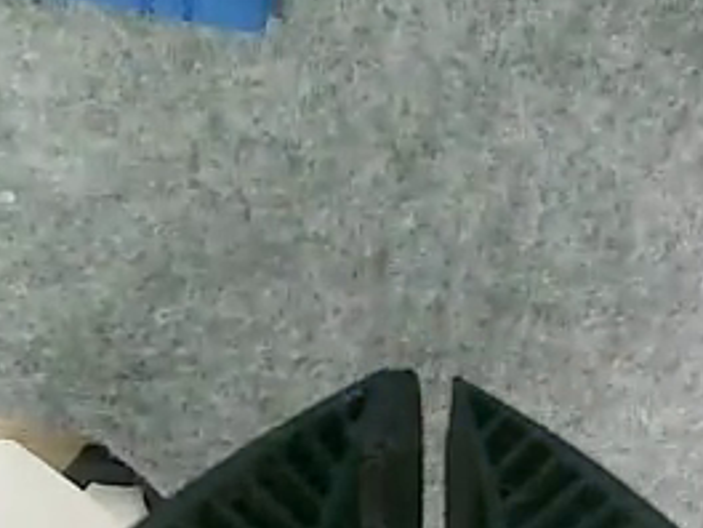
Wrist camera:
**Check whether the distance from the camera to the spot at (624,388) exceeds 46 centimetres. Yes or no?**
no

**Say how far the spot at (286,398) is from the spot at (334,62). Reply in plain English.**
Straight line: 6.4 centimetres.

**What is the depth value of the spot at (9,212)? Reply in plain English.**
I'd say 22.0 centimetres.

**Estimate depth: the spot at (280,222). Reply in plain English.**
It's 22.2 centimetres away.

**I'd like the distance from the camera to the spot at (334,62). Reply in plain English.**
Somewhere near 21.5 centimetres.

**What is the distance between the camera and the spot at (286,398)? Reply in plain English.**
The camera is 23.2 centimetres from the spot at (286,398).

